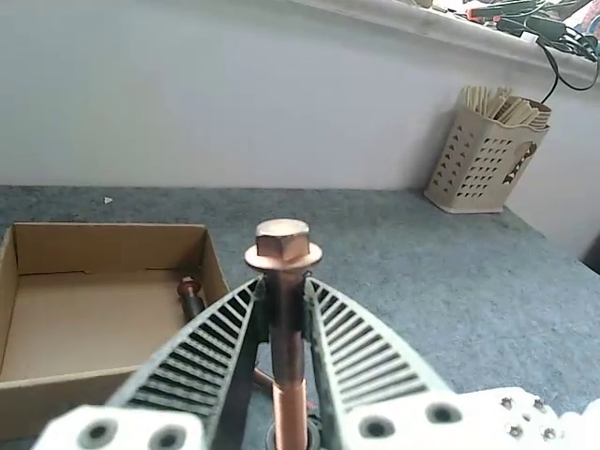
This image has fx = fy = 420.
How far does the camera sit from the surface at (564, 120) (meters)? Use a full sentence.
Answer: The range from the camera to the surface at (564, 120) is 0.872 meters.
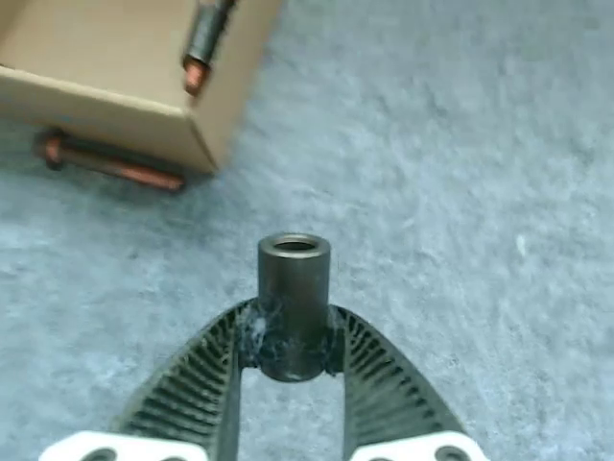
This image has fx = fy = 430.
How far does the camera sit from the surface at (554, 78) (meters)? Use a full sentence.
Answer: The range from the camera to the surface at (554, 78) is 0.235 meters.
